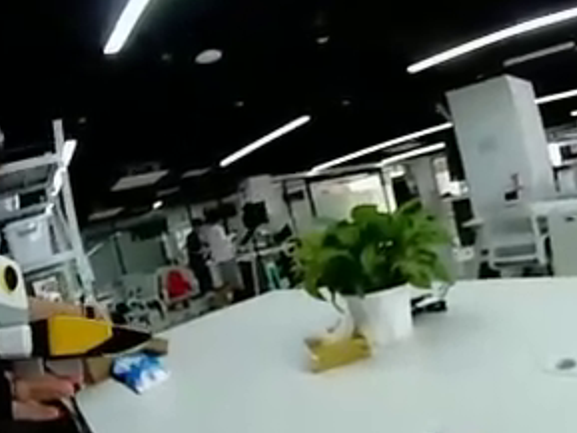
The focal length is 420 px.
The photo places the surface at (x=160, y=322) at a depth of six hundred two centimetres.
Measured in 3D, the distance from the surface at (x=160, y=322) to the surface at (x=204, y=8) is four hundred fifty-eight centimetres.
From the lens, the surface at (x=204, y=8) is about two hundred ninety-seven centimetres away.
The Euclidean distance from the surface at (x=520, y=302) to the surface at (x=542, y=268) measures two hundred fifty-five centimetres.
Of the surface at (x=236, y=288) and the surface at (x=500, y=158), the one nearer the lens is the surface at (x=500, y=158).
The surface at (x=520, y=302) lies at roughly ninety-four centimetres from the camera.
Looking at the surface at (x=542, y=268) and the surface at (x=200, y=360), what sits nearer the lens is the surface at (x=200, y=360).
